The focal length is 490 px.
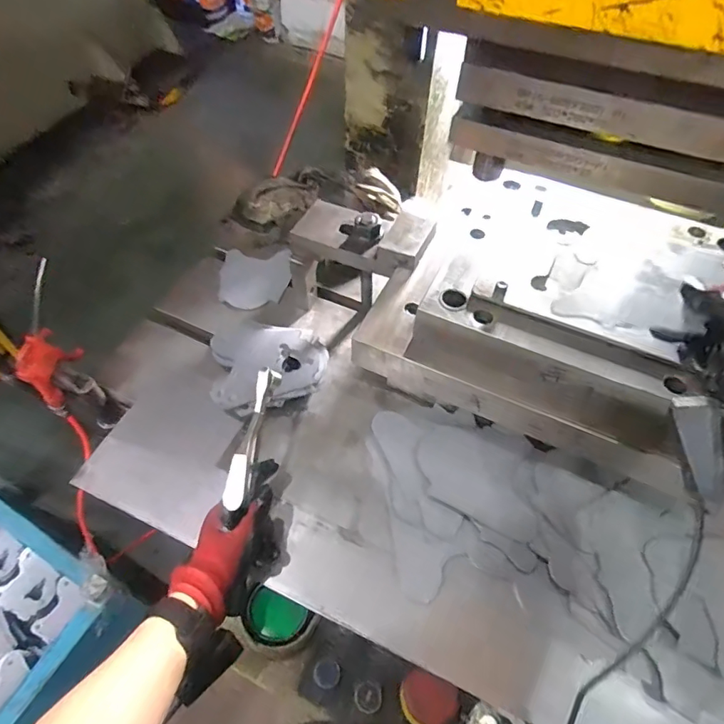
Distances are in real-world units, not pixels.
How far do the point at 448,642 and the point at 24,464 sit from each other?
1.621 meters

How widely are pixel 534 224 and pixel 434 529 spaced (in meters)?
0.376

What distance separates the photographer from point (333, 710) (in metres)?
0.528

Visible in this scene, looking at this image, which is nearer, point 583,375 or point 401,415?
point 583,375

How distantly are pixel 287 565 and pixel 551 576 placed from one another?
0.284 m

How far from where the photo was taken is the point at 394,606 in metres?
0.536

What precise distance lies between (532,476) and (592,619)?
153mm

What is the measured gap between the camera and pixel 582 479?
1.890 ft

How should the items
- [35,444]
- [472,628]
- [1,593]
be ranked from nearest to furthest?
[472,628] → [1,593] → [35,444]

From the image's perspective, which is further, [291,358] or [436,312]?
[291,358]

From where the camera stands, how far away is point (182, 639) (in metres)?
0.437

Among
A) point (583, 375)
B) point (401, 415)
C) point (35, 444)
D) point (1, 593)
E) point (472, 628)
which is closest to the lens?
point (583, 375)

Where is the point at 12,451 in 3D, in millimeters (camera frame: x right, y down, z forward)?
(-1163, 296, 1579)

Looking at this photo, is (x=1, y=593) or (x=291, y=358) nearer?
(x=291, y=358)

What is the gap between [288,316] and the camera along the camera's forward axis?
0.766 metres

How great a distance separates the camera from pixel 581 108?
30.9 cm

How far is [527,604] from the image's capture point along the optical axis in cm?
52.9

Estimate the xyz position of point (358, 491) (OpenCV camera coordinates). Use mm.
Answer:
(-5, 160, 602)

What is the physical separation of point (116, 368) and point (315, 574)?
424 mm

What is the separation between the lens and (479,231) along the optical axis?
23.07 inches

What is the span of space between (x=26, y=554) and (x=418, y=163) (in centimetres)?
130.2

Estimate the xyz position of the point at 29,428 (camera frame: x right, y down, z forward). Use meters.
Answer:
(-1.126, 0.224, 1.609)

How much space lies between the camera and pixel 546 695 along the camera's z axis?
1.660ft
